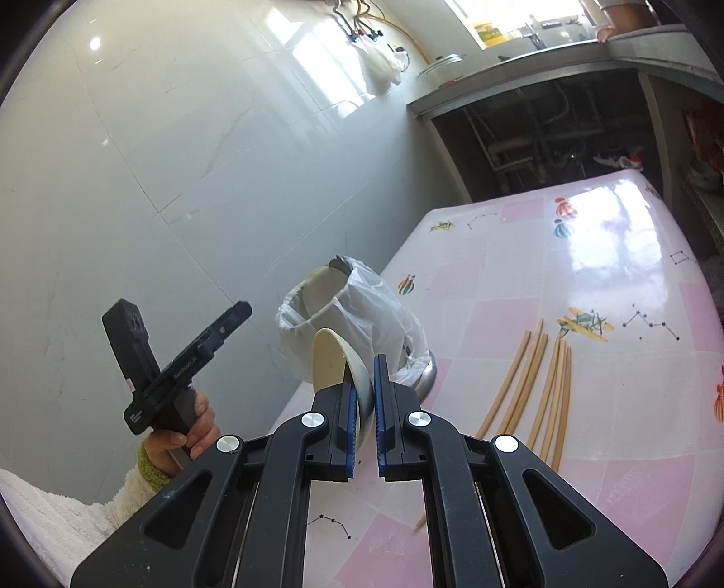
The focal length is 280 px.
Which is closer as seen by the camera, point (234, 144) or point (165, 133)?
point (165, 133)

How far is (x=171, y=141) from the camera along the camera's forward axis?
18.43 inches

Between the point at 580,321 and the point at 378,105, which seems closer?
the point at 580,321

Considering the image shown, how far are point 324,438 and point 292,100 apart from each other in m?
0.914

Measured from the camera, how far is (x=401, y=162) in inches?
38.82

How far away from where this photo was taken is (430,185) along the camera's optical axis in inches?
43.55

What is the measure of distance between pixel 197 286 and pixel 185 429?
1.437 ft

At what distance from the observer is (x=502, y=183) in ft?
4.886

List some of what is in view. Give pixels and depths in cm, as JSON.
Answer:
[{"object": "table", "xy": [588, 271], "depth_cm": 28.0}, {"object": "container", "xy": [343, 316], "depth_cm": 23.4}]

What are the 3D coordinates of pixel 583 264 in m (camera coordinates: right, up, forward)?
(0.287, 0.045, 0.292)

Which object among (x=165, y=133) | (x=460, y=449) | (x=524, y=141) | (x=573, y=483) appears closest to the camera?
(x=460, y=449)

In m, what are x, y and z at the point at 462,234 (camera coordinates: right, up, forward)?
(0.186, 0.127, 0.526)

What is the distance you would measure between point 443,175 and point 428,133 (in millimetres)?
216

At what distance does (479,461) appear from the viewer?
0.062 meters

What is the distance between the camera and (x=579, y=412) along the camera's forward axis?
7.13 inches

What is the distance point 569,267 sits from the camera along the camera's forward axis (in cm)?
30.4

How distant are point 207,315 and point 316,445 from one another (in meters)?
0.616

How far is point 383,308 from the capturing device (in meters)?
0.254
